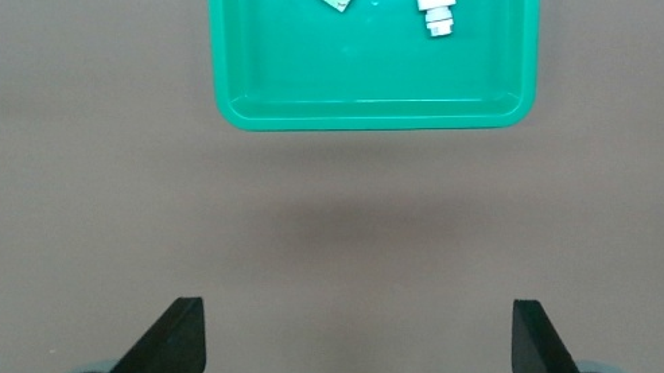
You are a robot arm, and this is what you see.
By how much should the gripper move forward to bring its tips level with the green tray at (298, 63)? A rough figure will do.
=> 41 centimeters.
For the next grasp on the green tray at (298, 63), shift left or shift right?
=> Left.
